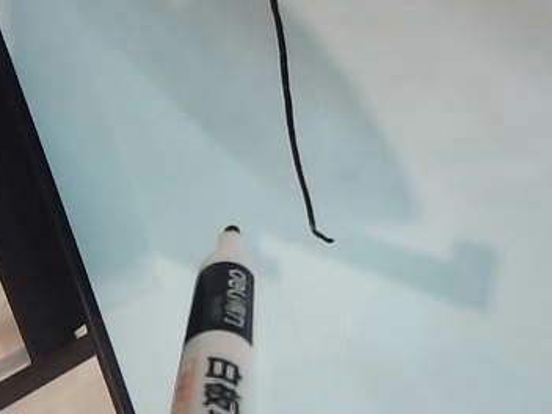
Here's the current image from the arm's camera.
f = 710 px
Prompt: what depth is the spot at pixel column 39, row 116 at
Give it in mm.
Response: 314 mm

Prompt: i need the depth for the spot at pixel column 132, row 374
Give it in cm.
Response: 34.3 cm

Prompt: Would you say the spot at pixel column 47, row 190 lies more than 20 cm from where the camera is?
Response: Yep

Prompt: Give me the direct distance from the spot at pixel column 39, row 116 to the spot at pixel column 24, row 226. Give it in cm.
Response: 5.3 cm

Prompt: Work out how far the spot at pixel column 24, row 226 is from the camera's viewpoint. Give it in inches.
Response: 13.0 in

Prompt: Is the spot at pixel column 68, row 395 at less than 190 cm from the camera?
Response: Yep

